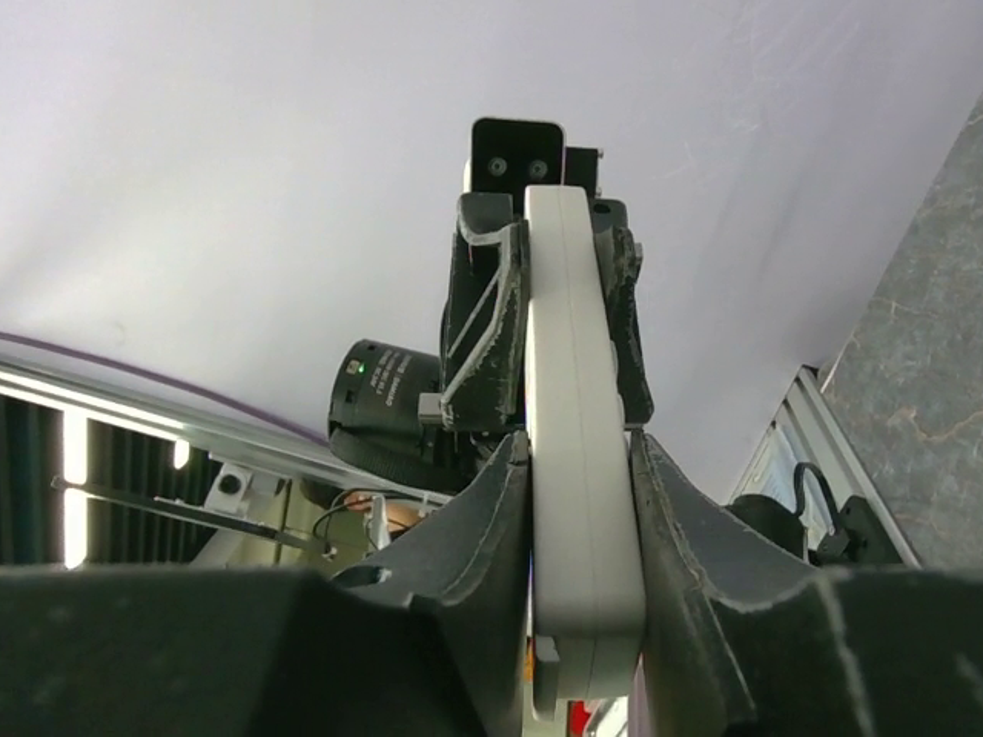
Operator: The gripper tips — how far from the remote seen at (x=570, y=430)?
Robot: approximately 0.018 meters
